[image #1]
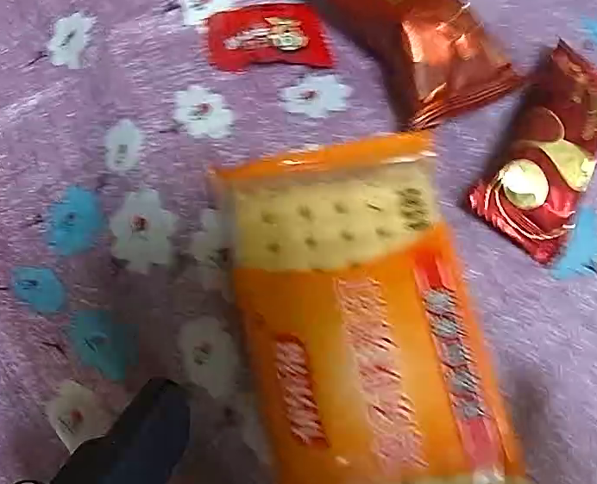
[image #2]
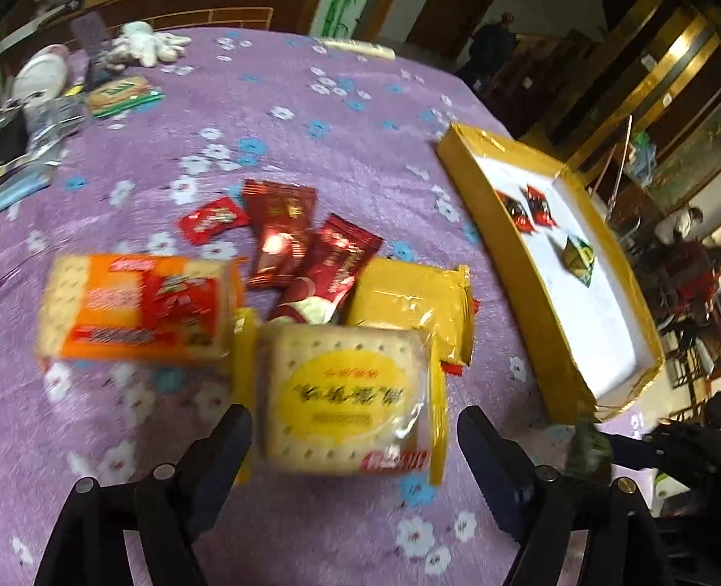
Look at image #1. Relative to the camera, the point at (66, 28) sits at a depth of 18.4 centimetres.
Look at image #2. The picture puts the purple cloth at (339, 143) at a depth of 26.8 centimetres.
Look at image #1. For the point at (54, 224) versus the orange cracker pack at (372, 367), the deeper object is the point at (54, 224).
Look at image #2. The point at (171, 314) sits 11.8 centimetres from the camera.
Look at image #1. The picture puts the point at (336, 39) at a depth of 17.8 centimetres.
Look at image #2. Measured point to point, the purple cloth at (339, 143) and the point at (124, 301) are 22.8 centimetres apart.
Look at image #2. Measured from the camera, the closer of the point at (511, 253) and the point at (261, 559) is the point at (261, 559).
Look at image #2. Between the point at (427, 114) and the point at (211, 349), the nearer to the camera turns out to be the point at (211, 349).
